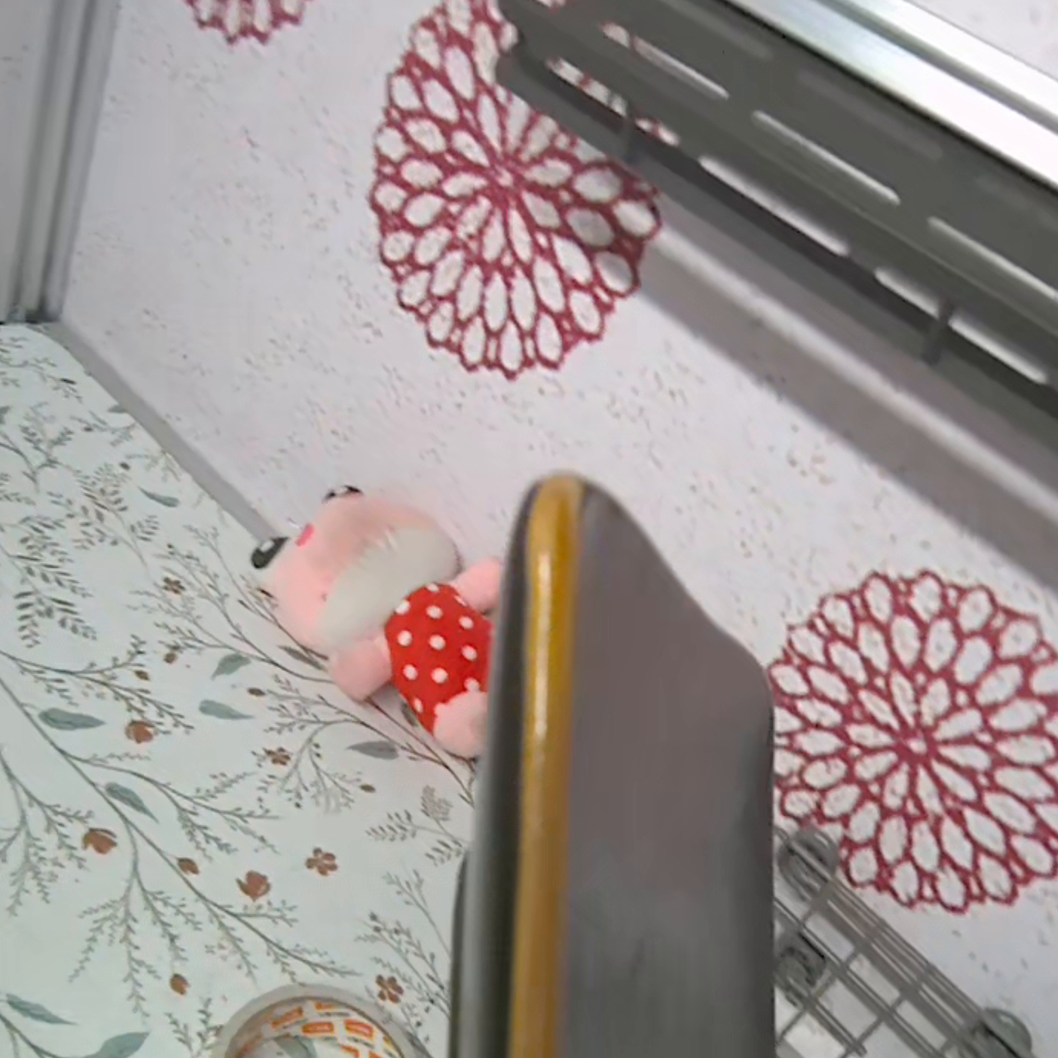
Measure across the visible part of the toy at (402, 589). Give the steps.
True size ≈ 11.3 cm
Edges: (345, 691), (437, 527)
Apparent size = √((437 - 345)² + (691 - 527)²) = 188 px
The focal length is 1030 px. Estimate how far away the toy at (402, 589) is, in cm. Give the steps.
Distance = focal length · true size / apparent size = 1030 · 11.3 / 188 = 61.9 cm
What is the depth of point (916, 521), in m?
0.510
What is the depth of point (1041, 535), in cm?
47.8
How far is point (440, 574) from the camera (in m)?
0.647
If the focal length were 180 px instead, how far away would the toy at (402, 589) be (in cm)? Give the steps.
Distance = focal length · true size / apparent size = 180 · 11.3 / 188 = 10.8 cm
